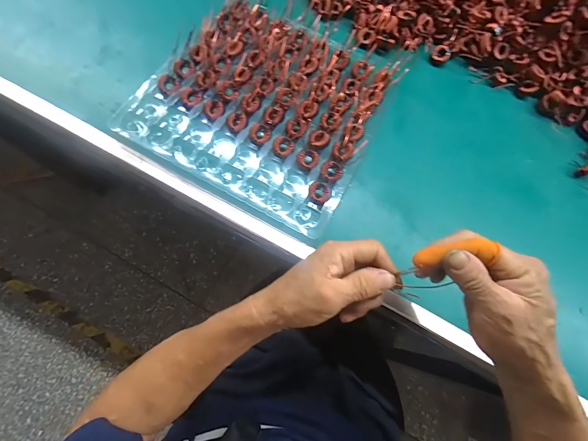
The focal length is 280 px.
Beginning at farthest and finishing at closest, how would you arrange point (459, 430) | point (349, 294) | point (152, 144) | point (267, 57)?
point (459, 430)
point (267, 57)
point (152, 144)
point (349, 294)

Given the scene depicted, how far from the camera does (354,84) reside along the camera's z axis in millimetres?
391

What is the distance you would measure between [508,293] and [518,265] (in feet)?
0.07

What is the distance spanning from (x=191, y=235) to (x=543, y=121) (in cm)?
98.9

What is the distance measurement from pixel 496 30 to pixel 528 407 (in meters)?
0.47

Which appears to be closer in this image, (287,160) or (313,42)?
(287,160)

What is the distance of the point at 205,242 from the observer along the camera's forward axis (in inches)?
40.32

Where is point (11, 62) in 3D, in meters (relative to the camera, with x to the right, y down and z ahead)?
(-0.378, -0.211, 0.373)

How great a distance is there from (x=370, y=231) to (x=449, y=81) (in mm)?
286

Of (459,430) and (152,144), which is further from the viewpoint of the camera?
(459,430)

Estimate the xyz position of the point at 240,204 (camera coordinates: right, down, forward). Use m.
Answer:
(-0.062, -0.019, 0.327)

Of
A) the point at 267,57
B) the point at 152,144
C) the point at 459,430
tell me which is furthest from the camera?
the point at 459,430

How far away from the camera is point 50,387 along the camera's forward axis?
2.745 ft

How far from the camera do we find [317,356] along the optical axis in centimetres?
40.3

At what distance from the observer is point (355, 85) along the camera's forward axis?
0.39 metres

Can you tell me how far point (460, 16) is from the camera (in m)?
0.42

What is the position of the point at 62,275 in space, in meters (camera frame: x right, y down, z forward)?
(-0.771, 0.182, 0.932)

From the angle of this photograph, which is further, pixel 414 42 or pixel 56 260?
pixel 56 260

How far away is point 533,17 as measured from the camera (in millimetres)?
407

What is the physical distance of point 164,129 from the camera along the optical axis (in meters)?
0.35

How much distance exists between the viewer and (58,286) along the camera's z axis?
36.19 inches

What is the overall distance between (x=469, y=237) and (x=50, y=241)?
1241 mm

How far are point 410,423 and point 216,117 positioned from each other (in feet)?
3.52
